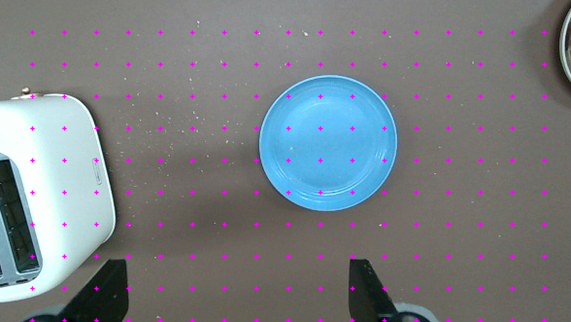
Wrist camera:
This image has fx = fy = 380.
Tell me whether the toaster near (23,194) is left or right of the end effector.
Left.

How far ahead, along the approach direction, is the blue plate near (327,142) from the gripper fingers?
39.2 cm.

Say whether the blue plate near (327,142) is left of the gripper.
No.

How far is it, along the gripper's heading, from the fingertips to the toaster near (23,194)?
23.1 cm.

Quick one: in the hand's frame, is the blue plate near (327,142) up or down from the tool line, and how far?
0.2 cm up.

